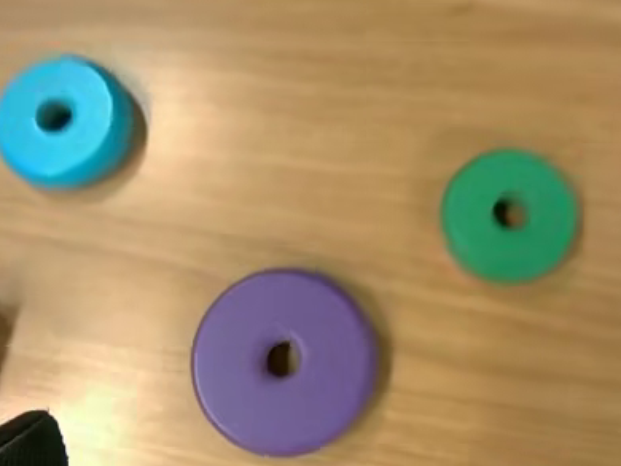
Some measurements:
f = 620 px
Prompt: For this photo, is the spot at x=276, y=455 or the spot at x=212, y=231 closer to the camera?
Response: The spot at x=276, y=455.

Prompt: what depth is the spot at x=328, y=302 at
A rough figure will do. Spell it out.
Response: Twenty-six centimetres.

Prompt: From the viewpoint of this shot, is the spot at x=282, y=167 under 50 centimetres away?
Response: Yes.

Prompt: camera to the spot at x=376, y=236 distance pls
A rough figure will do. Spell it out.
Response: Twenty-eight centimetres.

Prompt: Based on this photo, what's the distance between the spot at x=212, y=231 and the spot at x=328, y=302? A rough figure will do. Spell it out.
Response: Seven centimetres.

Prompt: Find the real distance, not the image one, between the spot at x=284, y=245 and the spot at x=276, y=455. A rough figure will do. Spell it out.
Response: Nine centimetres.

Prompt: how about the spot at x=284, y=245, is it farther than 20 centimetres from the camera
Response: Yes.

